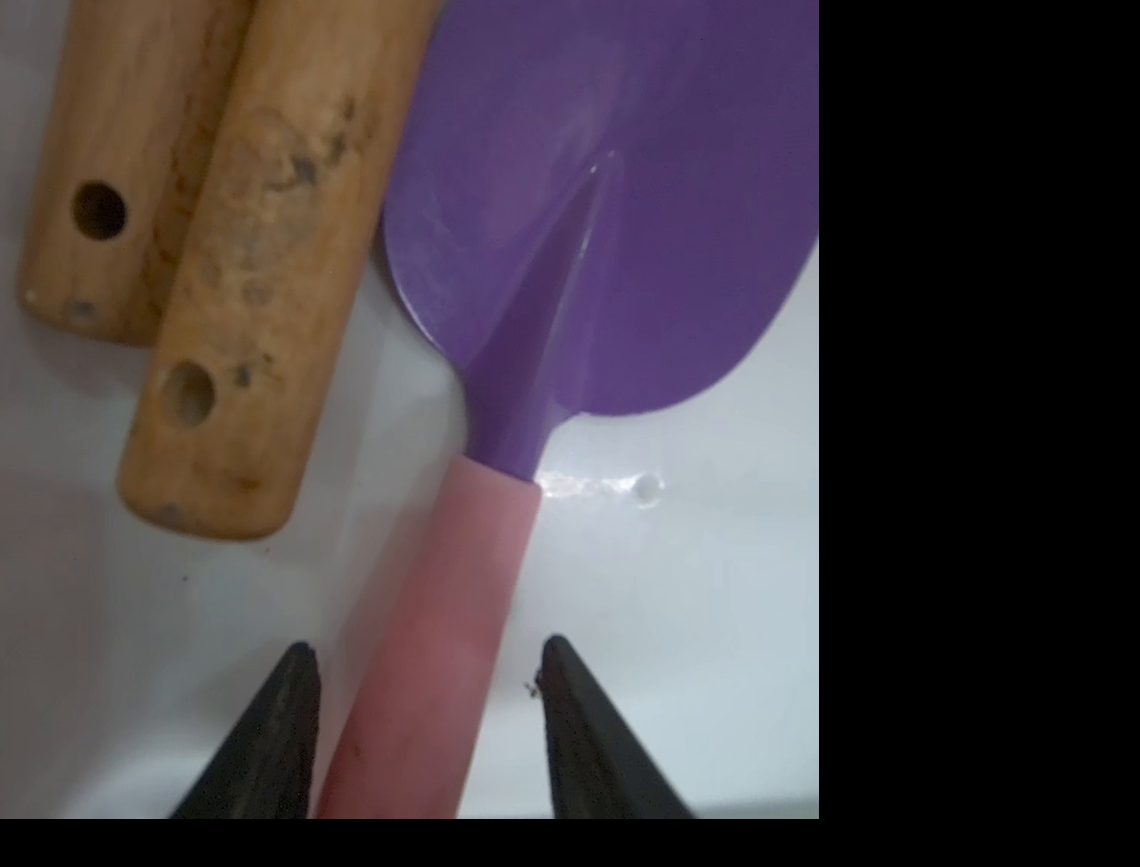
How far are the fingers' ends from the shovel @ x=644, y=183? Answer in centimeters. roughly 8.8 cm
